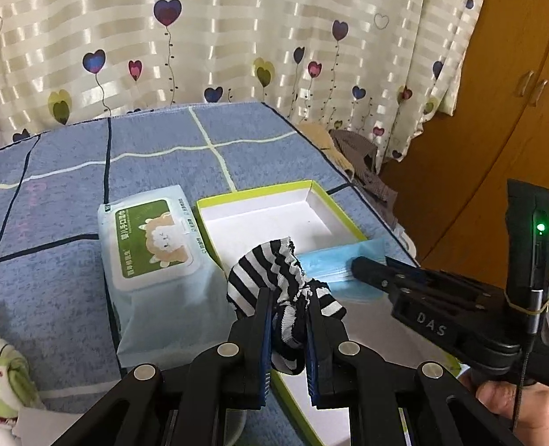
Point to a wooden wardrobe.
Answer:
(529,108)

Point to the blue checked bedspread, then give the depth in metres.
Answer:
[65, 196], 0.281 metres

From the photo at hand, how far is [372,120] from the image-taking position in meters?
0.855

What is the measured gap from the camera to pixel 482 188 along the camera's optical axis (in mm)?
721

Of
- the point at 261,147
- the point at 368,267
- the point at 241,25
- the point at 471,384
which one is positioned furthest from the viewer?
the point at 241,25

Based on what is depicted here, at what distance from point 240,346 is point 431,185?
3.392 ft

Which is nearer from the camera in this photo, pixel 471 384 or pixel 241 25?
pixel 471 384

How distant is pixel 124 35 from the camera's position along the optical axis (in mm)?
379

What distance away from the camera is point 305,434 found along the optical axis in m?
0.160

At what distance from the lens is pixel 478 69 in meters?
0.600

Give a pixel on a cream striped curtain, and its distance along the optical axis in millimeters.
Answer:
[215,20], 436 millimeters

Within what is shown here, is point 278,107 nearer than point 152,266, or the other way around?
point 152,266

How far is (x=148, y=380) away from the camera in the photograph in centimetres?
6.2

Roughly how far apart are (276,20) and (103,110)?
422mm

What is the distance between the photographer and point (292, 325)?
0.106 meters

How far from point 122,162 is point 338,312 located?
37.2 centimetres

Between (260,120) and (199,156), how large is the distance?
17.2 centimetres

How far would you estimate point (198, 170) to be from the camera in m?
0.364

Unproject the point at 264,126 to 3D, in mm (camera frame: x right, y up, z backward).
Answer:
(-19, 179, -486)

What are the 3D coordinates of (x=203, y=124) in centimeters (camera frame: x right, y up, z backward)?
(-13.1, 18.0, -46.4)
